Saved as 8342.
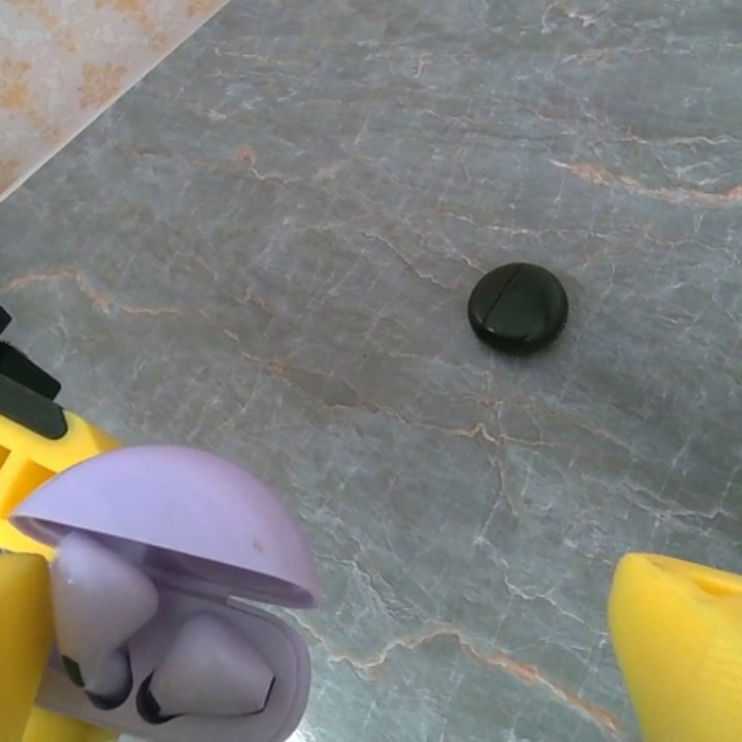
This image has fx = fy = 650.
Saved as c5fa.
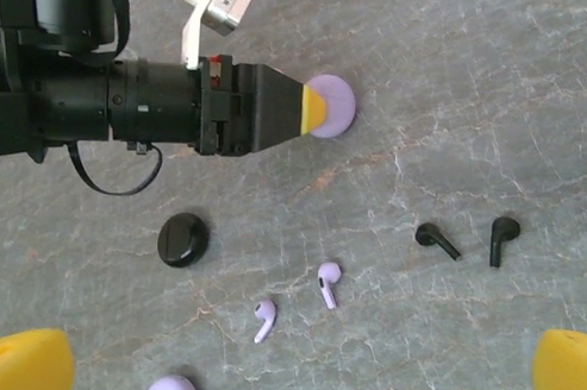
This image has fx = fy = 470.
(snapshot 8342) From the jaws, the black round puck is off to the right as seen in the photo.
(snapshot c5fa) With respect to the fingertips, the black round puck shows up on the left side of the frame.
